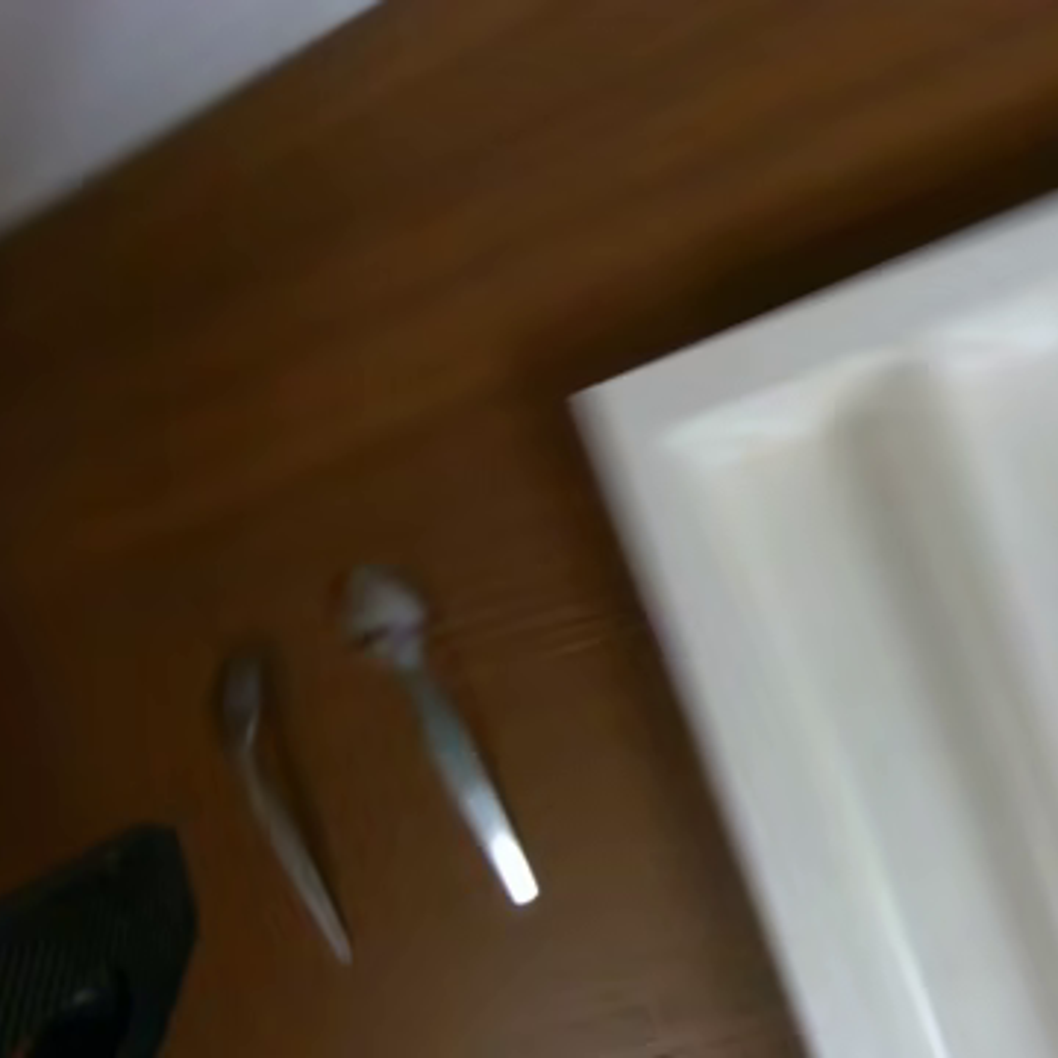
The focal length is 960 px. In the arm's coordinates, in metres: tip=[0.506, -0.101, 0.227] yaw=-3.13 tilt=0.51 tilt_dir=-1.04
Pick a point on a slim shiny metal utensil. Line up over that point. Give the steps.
Slim shiny metal utensil: at (383, 601)
Spot straight below the gripper: (835, 624)
Offset right in the picture ≈ -0.169 m
Offset up in the picture ≈ 0.002 m
Picture right, in the arm's axes = (cos(yaw), sin(yaw)) = (cos(-3.13), sin(-3.13)) = (-1.000, -0.012)
Picture up, in the arm's axes = (-sin(yaw), cos(yaw)) = (0.012, -1.000)
Move = offset right × picture right + offset up × picture up = -0.169 × (-1.000, -0.012) + 0.002 × (0.012, -1.000) = (0.169, 0.000) m
Target = tip + move = (0.506, -0.101) + (0.169, 0.000) = (0.675, -0.101) m
Distance to move = √(0.169² + 0.000²) = 0.169 m
Already lined up (within 0.02 m)? 0.169 ≥ 0.02, so no
